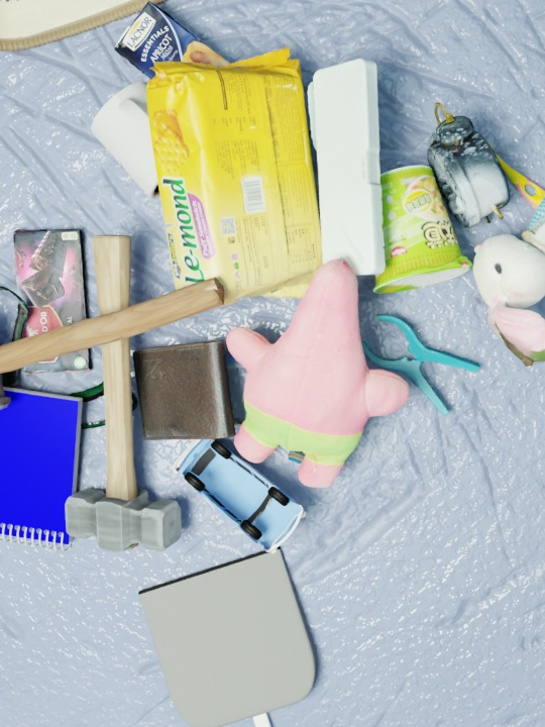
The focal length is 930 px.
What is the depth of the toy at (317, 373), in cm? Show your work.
Endpoints: (340, 259), (309, 487)
True size ≈ 22.3 cm
Size in the image = √((340 - 309)² + (487 - 259)²) = 230 px
Distance from the camera = focal length · true size / size in the image = 930 · 22.3 / 230 = 90.2 cm
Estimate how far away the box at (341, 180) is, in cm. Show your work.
Endpoints: (348, 61), (357, 275)
True size ≈ 20.7 cm
Size in the image = √((357 - 348)² + (275 - 61)²) = 214 px
Distance from the camera = focal length · true size / size in the image = 930 · 20.7 / 214 = 90.0 cm
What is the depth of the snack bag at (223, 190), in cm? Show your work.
Endpoints: (199, 63), (227, 304)
True size ≈ 23.3 cm
Size in the image = √((227 - 199)² + (304 - 63)²) = 243 px
Distance from the camera = focal length · true size / size in the image = 930 · 23.3 / 243 = 89.2 cm
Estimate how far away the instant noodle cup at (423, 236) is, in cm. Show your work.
Endpoints: (422, 165), (422, 287)
True size ≈ 12.1 cm
Size in the image = 287 - 165 = 122 px
Distance from the camera = focal length · true size / size in the image = 930 · 12.1 / 122 = 92.2 cm
